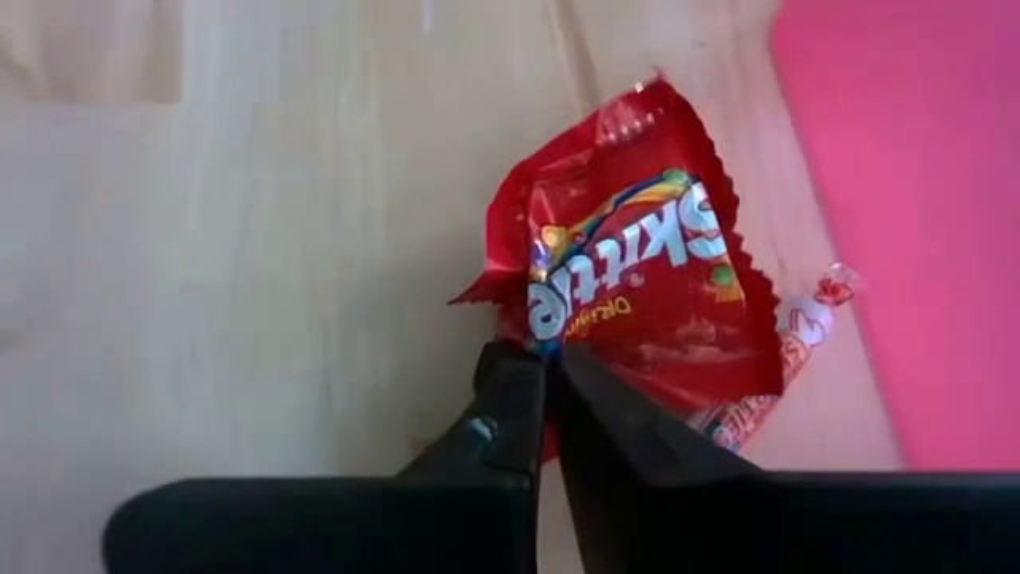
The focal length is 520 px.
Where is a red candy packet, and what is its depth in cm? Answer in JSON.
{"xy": [617, 273], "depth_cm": 10.3}
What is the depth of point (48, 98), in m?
0.112
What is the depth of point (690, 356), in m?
0.108
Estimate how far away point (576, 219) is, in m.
0.103
